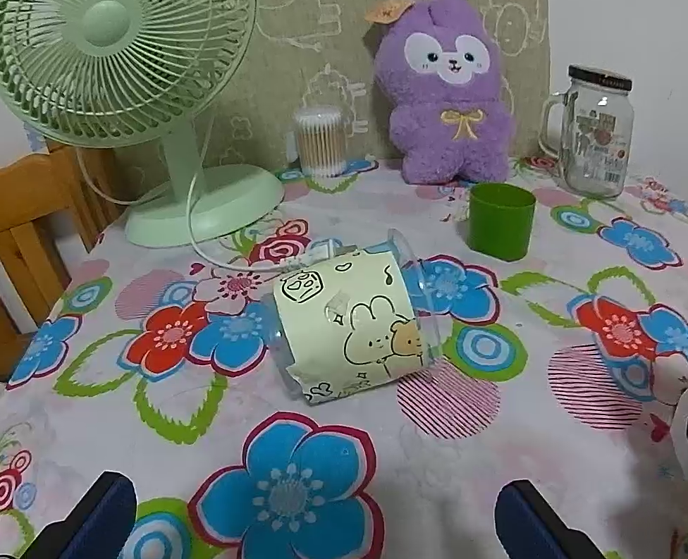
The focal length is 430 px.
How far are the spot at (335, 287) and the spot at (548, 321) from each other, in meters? Looks like 0.148 m.
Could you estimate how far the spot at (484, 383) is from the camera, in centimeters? About 21.6 cm.
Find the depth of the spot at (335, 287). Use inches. Looks like 7.5 in.
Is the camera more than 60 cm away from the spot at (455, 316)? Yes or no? No.
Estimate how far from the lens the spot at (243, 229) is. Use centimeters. 39.7 cm, roughly.
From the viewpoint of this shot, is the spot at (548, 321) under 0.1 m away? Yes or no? No.
